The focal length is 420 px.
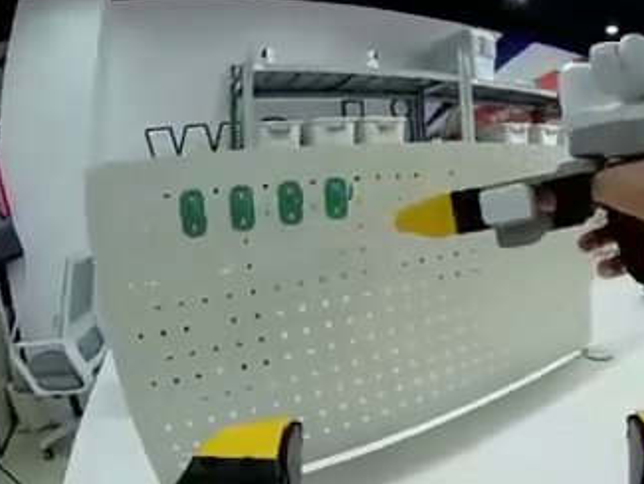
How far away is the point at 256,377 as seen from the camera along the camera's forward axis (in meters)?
0.440

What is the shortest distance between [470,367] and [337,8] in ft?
10.256

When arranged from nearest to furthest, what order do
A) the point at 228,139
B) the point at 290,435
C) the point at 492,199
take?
the point at 290,435 → the point at 492,199 → the point at 228,139

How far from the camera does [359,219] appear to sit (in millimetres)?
465

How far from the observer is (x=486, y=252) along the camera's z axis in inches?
20.79

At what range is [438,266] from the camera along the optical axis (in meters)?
0.504

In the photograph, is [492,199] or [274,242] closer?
[492,199]

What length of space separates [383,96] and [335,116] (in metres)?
0.433

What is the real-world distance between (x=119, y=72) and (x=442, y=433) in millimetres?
2869

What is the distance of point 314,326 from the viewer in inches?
17.99

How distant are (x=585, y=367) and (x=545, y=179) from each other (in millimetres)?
520

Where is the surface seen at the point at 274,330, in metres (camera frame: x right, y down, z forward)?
(-0.054, 0.093, 0.443)

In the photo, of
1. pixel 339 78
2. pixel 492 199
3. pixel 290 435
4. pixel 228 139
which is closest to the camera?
pixel 290 435

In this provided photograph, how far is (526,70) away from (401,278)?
410.2cm

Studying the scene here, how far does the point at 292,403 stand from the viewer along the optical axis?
0.455 meters

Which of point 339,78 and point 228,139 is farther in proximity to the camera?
point 228,139

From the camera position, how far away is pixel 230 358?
0.429 meters

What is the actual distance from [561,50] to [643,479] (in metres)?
5.109

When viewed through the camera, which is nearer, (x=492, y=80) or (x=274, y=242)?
(x=274, y=242)

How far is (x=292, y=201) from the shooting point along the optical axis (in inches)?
17.29

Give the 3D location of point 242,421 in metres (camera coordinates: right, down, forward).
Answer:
(-0.100, 0.195, 0.436)

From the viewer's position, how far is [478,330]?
53.4cm

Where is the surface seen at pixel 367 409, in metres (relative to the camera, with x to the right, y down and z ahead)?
(0.046, 0.205, 0.486)
